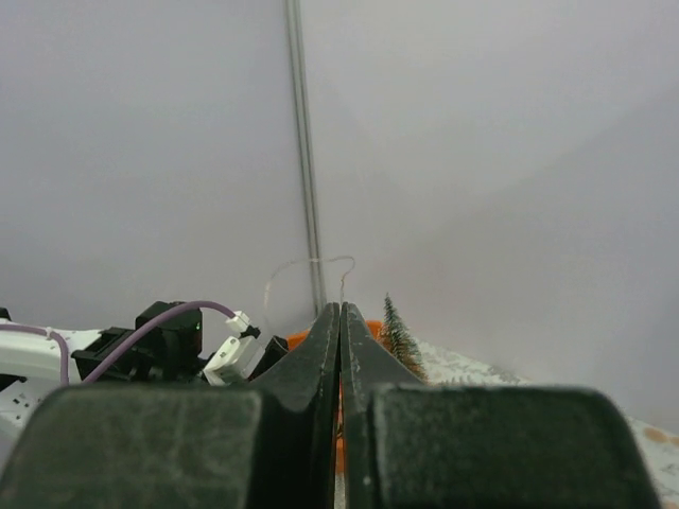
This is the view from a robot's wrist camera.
Input: How far into the scene is the point at <40, 146>, counting from the camera in cm?
Output: 73.8 cm
Input: Quick one: depth of the point at <55, 100> in cm?
Output: 74.0 cm
Input: distance from camera to the point at <162, 27> in cm?
Output: 84.5 cm
Input: Give me the depth of the point at <412, 345>. [cm]
Output: 56.5 cm
Input: Checking: how far is the point at <575, 384> from my camera right now in cm?
Output: 91.2 cm
